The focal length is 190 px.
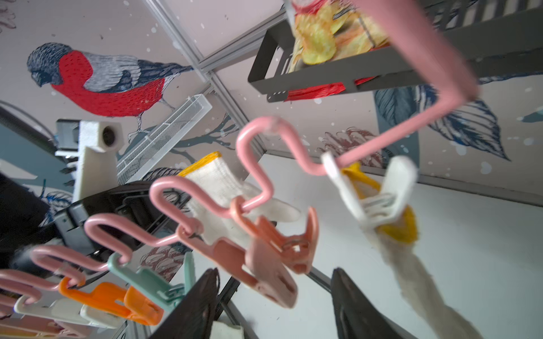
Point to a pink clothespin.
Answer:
(265, 257)

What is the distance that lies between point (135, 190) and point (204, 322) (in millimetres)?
172

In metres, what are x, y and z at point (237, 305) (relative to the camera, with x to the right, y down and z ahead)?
(-0.093, 0.342, 0.505)

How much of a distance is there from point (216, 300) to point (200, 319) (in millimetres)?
19

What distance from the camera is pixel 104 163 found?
213mm

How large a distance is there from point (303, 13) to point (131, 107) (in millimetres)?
608

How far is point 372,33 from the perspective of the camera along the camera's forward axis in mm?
237

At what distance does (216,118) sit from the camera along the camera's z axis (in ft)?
2.596

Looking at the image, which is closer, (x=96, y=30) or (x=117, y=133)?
(x=117, y=133)

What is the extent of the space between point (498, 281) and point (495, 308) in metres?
0.040

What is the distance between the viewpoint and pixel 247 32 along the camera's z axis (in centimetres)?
47.4

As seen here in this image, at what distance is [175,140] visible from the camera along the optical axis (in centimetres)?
61.0

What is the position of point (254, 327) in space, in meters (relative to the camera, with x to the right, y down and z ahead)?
(-0.042, 0.353, 0.450)

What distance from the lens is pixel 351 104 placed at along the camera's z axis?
0.495 m

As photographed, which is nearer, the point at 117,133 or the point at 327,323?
the point at 117,133

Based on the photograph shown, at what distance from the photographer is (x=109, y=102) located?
0.569 metres

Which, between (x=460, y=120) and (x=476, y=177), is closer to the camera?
(x=460, y=120)

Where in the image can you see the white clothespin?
[400, 180]

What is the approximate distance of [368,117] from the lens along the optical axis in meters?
0.491
